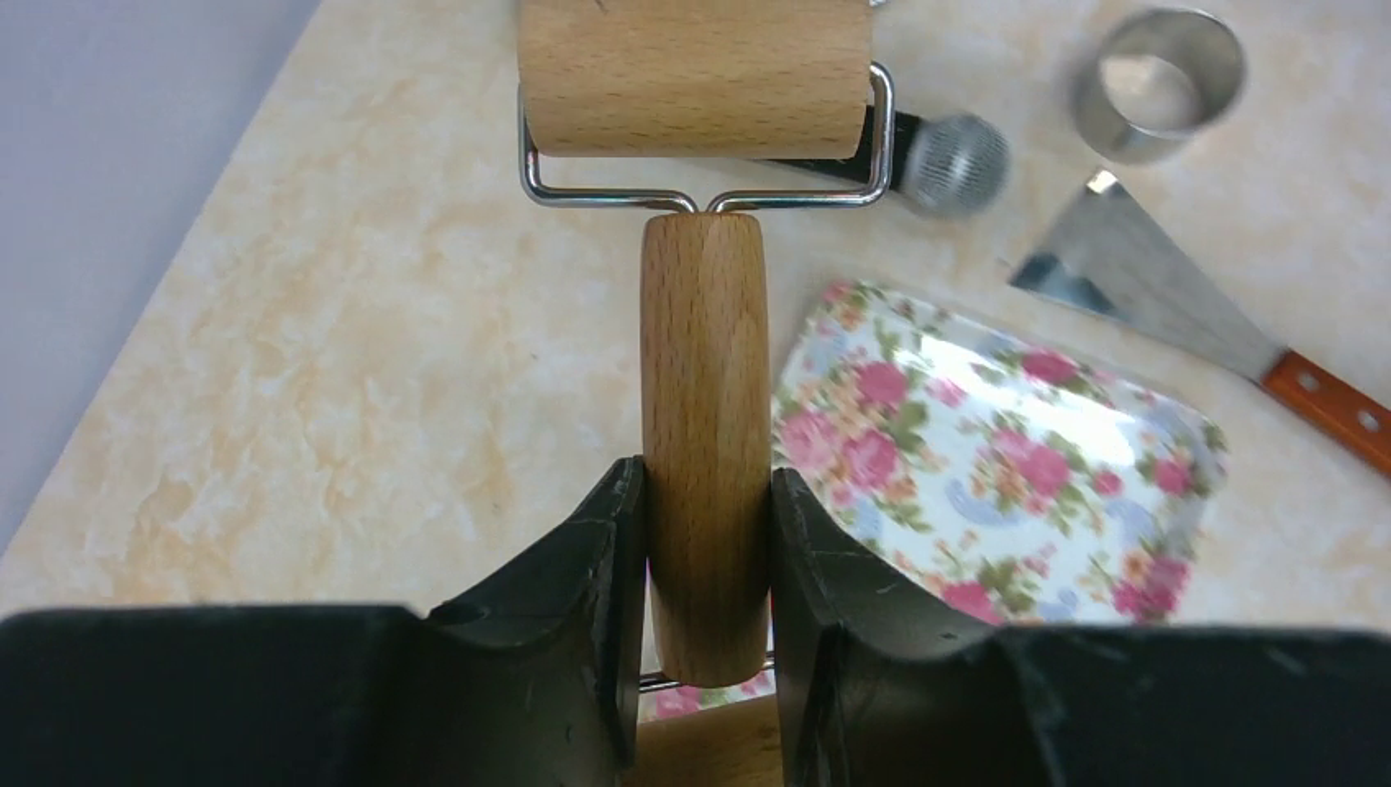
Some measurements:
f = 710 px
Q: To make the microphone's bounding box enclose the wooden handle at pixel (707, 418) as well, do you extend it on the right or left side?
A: left
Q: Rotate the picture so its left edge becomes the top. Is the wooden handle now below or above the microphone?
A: above
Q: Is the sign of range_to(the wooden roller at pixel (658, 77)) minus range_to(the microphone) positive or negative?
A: negative
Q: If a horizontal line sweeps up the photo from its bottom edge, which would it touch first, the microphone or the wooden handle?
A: the wooden handle
